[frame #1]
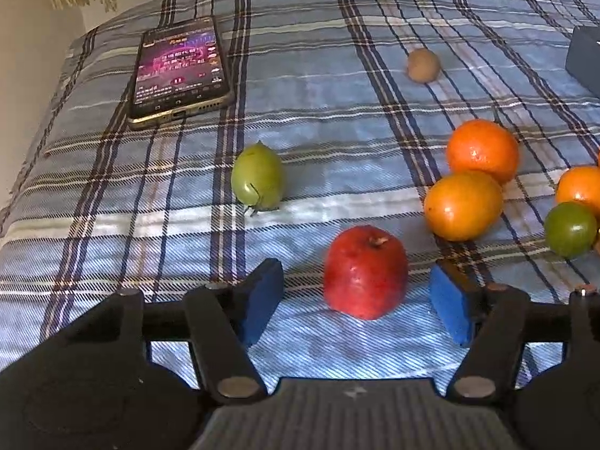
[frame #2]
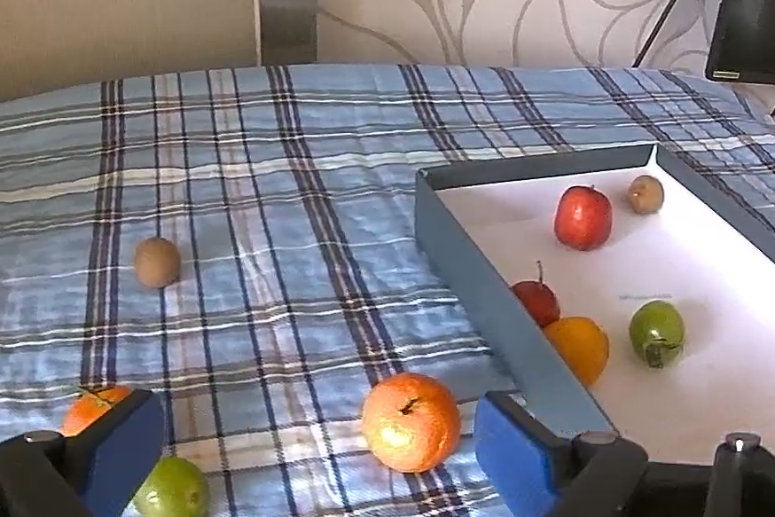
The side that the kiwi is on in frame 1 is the right.
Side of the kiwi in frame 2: left.
